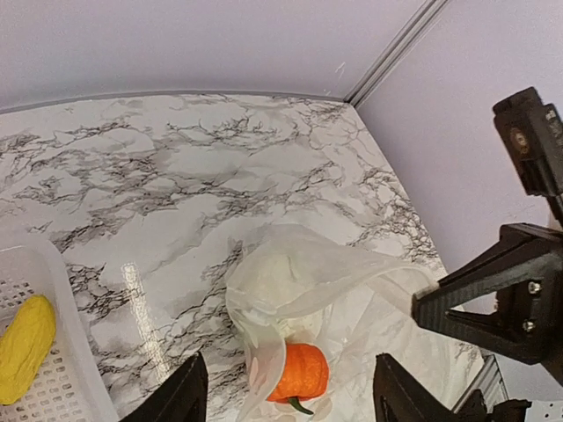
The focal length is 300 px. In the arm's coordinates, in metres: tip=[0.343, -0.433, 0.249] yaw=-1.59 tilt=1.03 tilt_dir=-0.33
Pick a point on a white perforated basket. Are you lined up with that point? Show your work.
White perforated basket: at (67, 391)
Going straight down, the gripper lands at: (190, 368)
Error right in the picture ≈ -0.133 m
Error up in the picture ≈ -0.048 m
Picture right, in the arm's axes = (cos(yaw), sin(yaw)) = (cos(-1.59), sin(-1.59)) = (-0.019, -1.000)
Picture up, in the arm's axes = (-sin(yaw), cos(yaw)) = (1.000, -0.019)
Move = error right × picture right + error up × picture up = -0.133 × (-0.019, -1.000) + (-0.048) × (1.000, -0.019) = (-0.045, 0.134) m
Goal = tip + move = (0.343, -0.433) + (-0.045, 0.134) = (0.298, -0.299) m
Length of the move = √((-0.045)² + 0.134²) = 0.141 m
Lined up (within 0.02 m)? 0.141 ≥ 0.02, so no
